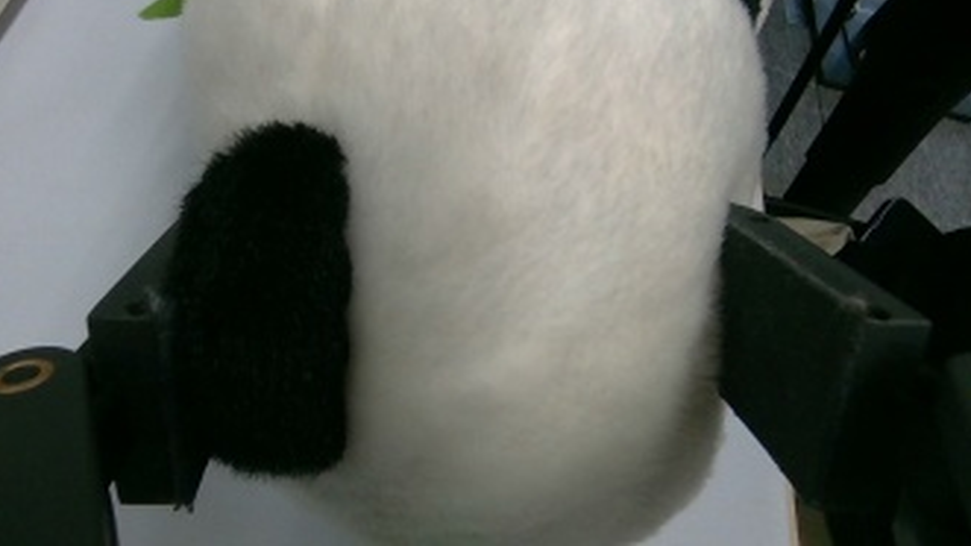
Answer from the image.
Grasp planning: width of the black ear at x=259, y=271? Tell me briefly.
The black ear at x=259, y=271 is roughly 2.0 centimetres across.
